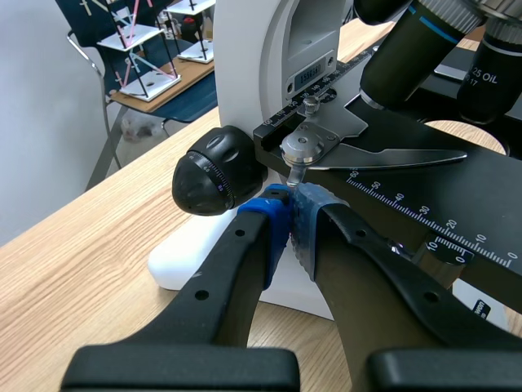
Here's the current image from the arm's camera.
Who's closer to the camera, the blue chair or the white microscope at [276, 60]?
the white microscope

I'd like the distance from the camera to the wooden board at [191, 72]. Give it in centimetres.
115.0 cm

